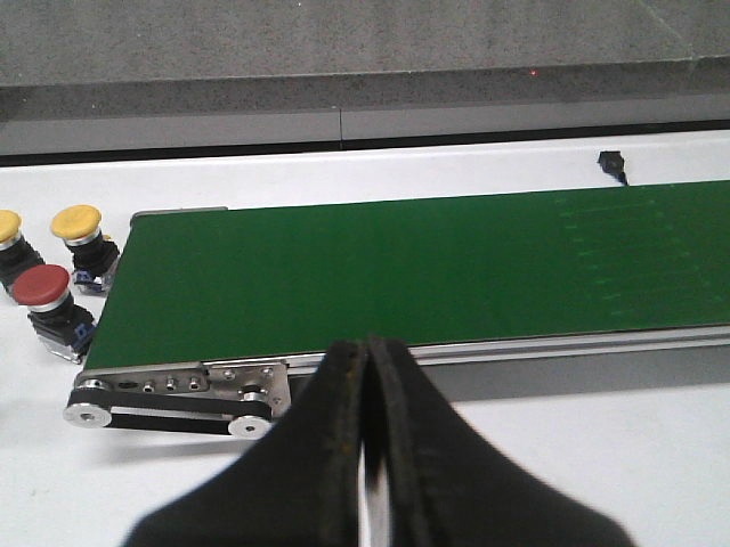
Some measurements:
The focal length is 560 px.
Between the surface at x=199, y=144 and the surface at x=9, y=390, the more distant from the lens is the surface at x=199, y=144.
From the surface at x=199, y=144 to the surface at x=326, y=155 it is 14.5 cm.
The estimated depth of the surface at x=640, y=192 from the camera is 47.4 cm.
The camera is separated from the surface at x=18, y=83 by 57.0 cm.
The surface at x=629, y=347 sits 37.5 cm from the camera.
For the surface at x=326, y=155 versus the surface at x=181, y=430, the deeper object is the surface at x=326, y=155.
